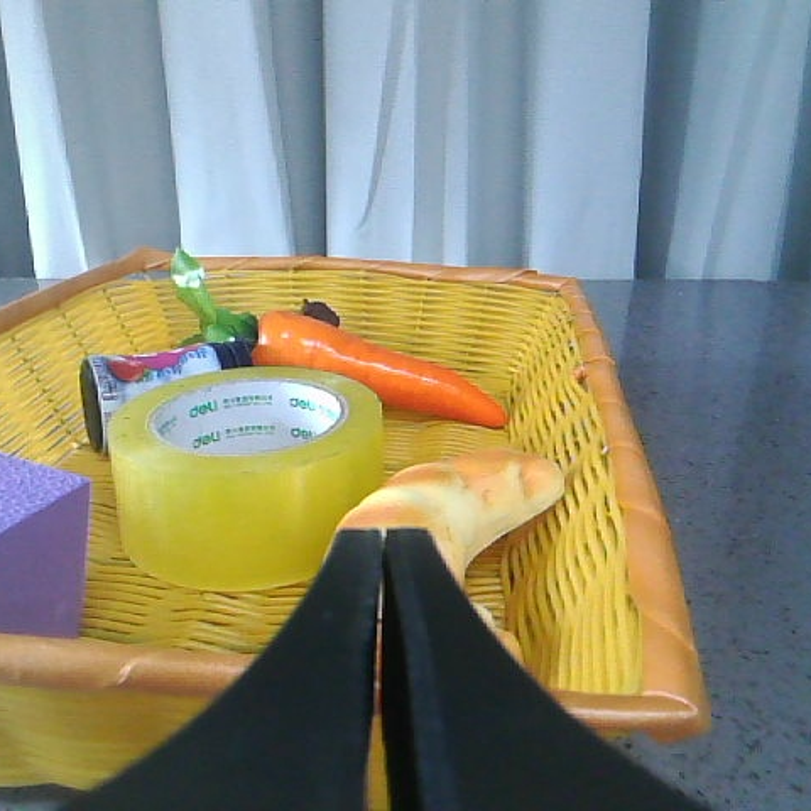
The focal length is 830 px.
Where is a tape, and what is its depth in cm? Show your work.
Location: (242, 465)
Opposite edges: (115, 492), (380, 465)
Span in pixels = sqrt((380 - 115)**2 + (492 - 465)**2) = 266 px
Physical span ~ 10.0 cm
Depth = focal length * physical span / span in pixels = 830 * 10.0 / 266 = 31.2 cm
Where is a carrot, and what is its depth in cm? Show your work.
Location: (411, 384)
Opposite edges: (260, 333), (504, 410)
Span in pixels = sqrt((504 - 260)**2 + (410 - 333)**2) = 256 px
Physical span ~ 13.7 cm
Depth = focal length * physical span / span in pixels = 830 * 13.7 / 256 = 44.4 cm
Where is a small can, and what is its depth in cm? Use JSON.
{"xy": [110, 379], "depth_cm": 39.2}
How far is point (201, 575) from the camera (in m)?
0.30
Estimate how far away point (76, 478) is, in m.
0.26
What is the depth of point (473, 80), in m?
0.71
